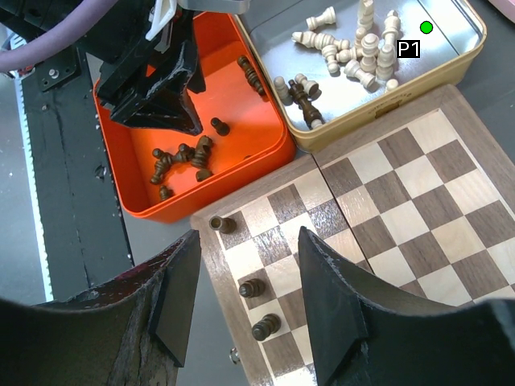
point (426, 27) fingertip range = 0.317 meters
